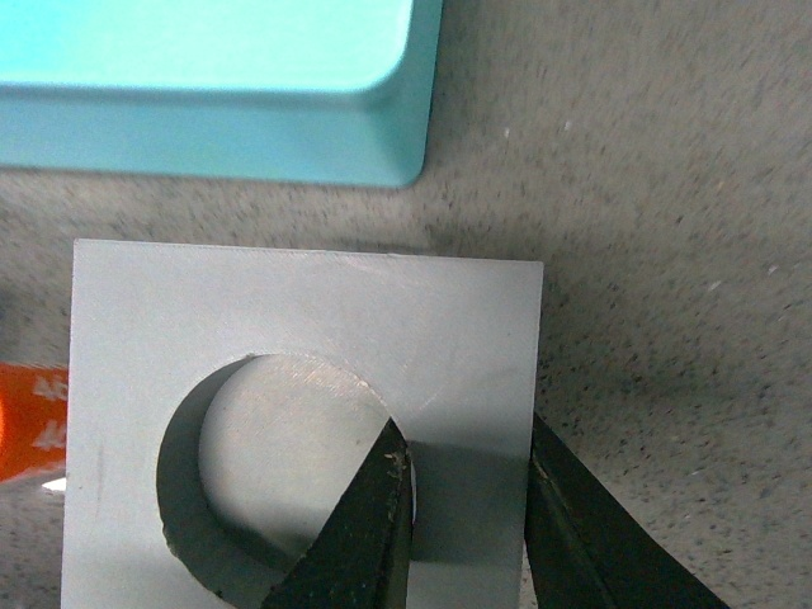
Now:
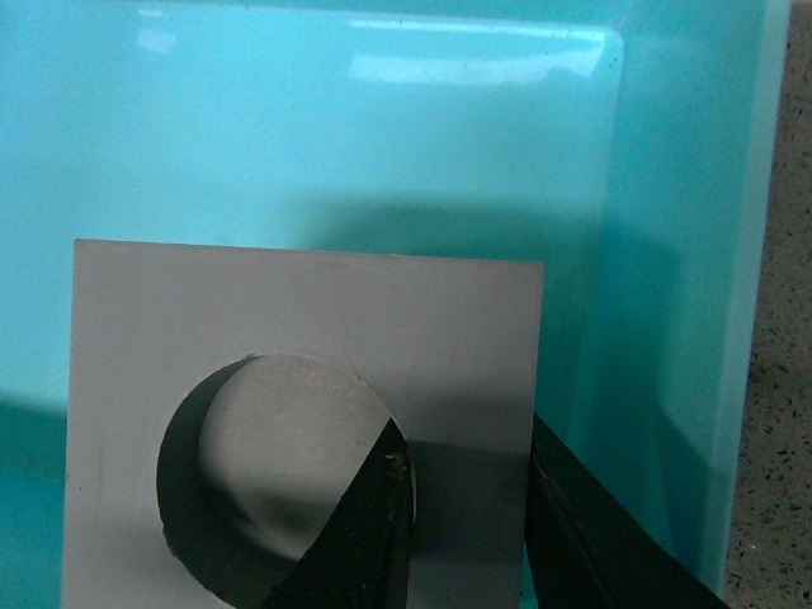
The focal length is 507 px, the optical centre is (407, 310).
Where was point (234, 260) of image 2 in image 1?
moved
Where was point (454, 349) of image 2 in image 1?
moved
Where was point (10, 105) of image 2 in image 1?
out of view
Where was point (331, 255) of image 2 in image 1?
moved
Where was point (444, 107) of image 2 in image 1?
out of view
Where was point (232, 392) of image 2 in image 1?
moved
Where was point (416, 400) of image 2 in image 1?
moved
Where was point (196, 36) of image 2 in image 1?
out of view
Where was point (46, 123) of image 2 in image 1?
out of view
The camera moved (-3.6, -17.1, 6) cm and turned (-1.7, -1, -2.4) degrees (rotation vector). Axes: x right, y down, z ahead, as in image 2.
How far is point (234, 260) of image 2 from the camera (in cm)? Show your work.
Same point in image 1: it moved, so can't triangulate
Estimated depth ≈ 9.2 cm
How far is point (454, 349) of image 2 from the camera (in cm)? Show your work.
Same point in image 1: it moved, so can't triangulate
Estimated depth ≈ 8.9 cm
